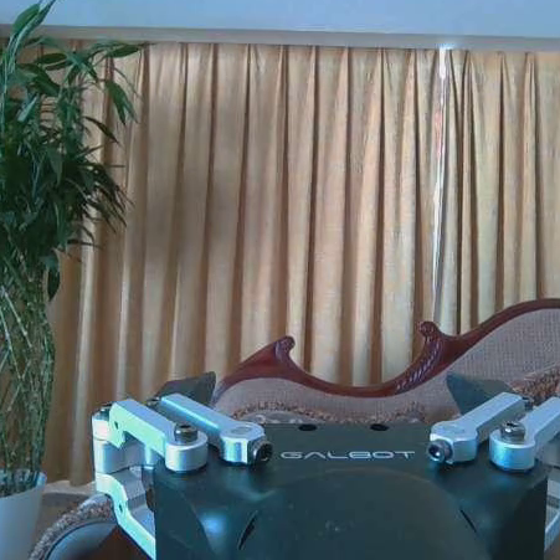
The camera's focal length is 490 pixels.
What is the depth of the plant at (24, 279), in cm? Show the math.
Real span ≈ 171.0 cm
Edge pixels: (24, 11), (24, 489)
Span in the image = 489 - 11 = 478 px
Depth = focal length × real span / span in the image = 490 × 171.0 / 478 = 175.3 cm
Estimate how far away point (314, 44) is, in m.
2.531
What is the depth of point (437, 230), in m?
2.474
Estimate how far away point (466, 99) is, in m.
2.538
